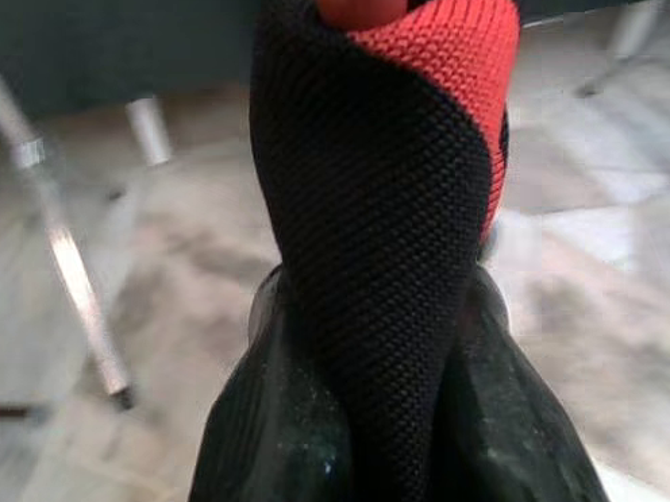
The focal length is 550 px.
Query: How far is the spot at x=661, y=491 from where the picture was taken? [m] Format: JSON
Result: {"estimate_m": 0.717}
Query: The spot at x=314, y=355 vs the spot at x=69, y=472, which is nearer the lens? Format: JSON
Result: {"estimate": "spot at x=314, y=355"}
Query: Is the spot at x=318, y=332 less than 0.1 m out from the lens? Format: JSON
Result: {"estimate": true}
Query: What distance separates the spot at x=436, y=53 from the camera? [m] Format: JSON
Result: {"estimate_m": 0.054}
Query: Pick the nearer of the spot at x=79, y=262 and the spot at x=118, y=100. Format: JSON
Result: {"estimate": "spot at x=79, y=262"}
Query: Taking depth into account, what's the distance between the spot at x=661, y=491 and the spot at x=79, y=262? [m] Format: JSON
Result: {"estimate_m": 0.825}
